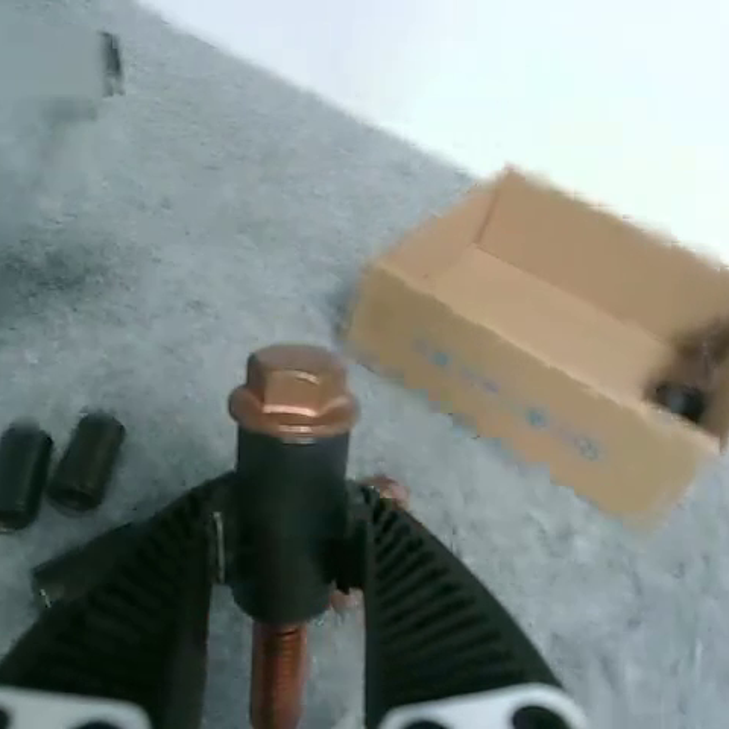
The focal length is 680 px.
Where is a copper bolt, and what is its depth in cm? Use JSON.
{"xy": [281, 667], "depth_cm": 12.8}
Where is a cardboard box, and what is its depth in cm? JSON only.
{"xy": [530, 310], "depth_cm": 38.2}
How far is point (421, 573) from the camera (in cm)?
10.1
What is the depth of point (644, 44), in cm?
40.5
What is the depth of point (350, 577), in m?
0.12
